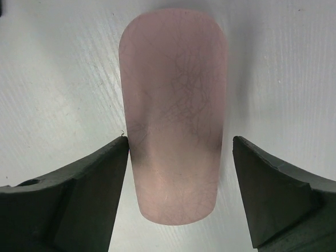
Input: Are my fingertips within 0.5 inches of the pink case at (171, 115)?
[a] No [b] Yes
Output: a
